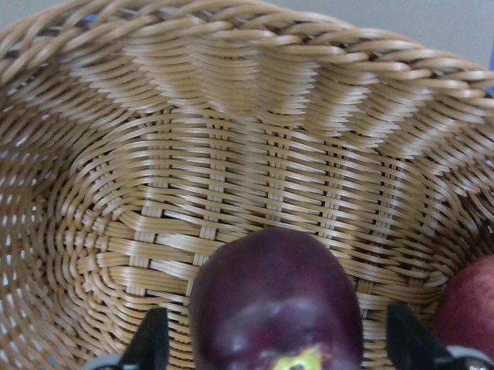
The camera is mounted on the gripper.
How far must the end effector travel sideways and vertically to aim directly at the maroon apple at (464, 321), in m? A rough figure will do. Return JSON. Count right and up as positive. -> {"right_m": 0.09, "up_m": -0.01}
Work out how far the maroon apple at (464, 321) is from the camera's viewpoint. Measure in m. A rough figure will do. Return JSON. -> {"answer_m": 0.17}
